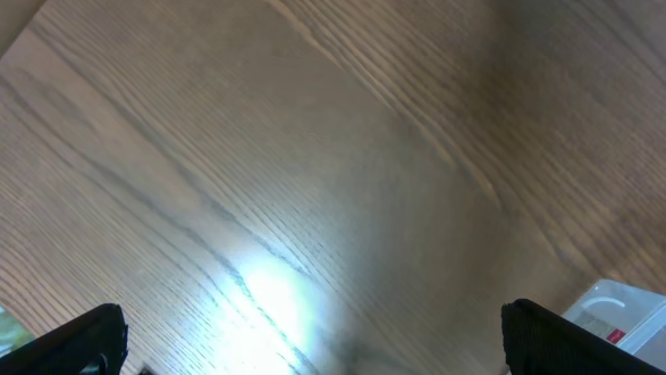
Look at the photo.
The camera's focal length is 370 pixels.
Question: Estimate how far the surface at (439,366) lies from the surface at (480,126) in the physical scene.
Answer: Approximately 25.0 centimeters.

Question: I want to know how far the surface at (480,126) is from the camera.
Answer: It's 37.6 centimeters away.

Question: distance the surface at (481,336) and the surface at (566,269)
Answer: Just about 10.9 centimeters.

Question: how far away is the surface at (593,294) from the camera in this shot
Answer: It's roughly 36.3 centimeters from the lens.

